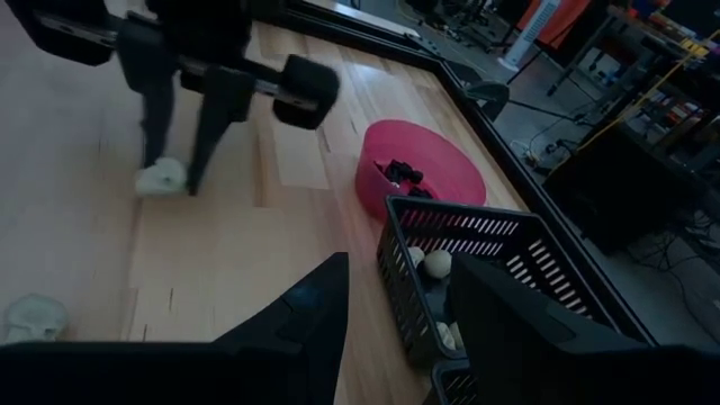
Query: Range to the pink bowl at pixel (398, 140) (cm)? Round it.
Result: Roughly 36 centimetres.
